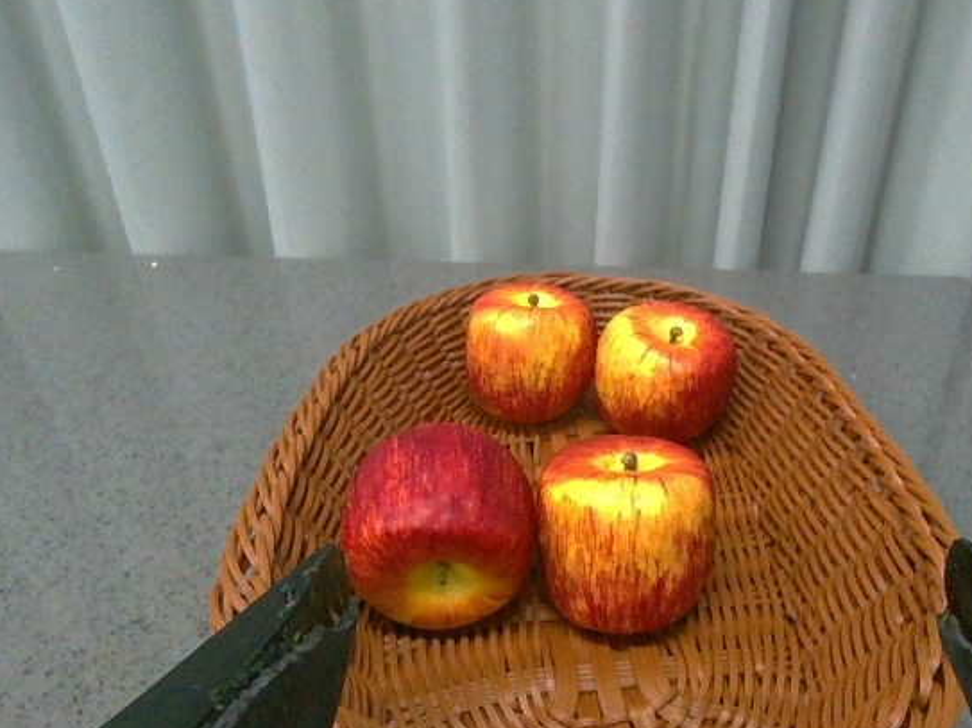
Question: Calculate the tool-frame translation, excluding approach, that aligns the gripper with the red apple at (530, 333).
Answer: 2.7 centimeters left / 8.0 centimeters down

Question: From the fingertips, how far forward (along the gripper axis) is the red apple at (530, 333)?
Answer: 24.9 centimeters

